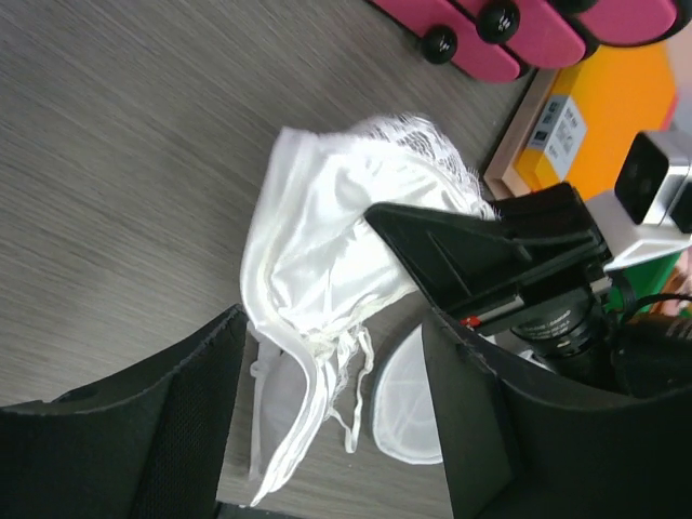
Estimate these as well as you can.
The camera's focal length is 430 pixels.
<question>What's the lateral misalignment of the bag at x=318, y=273 relative to the jaws? Answer in a sentence.</question>
<answer>The left/right displacement of the bag at x=318, y=273 relative to the tool tip is 1.2 cm left.</answer>
<question>how far ahead along the gripper direction is the bag at x=318, y=273
Answer in a sentence.</question>
<answer>For the fingertips to be even with the bag at x=318, y=273, the arm must advance 6.7 cm.</answer>
